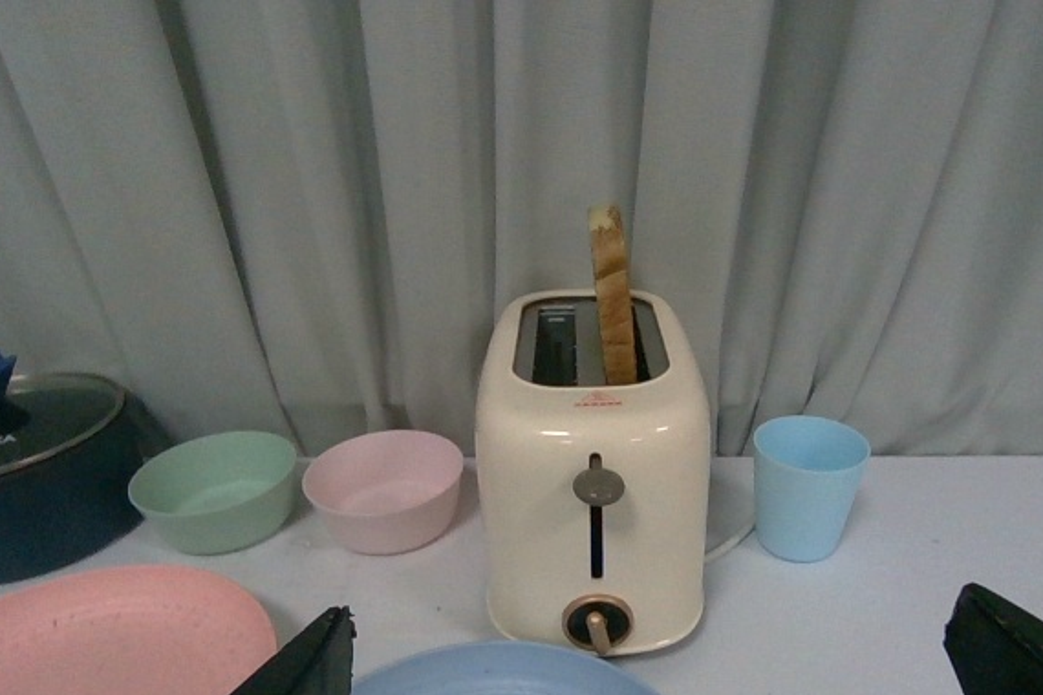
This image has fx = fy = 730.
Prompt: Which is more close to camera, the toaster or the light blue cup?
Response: the toaster

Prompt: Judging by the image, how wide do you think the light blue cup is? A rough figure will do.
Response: 0.07 m

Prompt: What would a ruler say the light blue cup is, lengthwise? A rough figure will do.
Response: 0.10 m

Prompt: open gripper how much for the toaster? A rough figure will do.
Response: 0.12 m

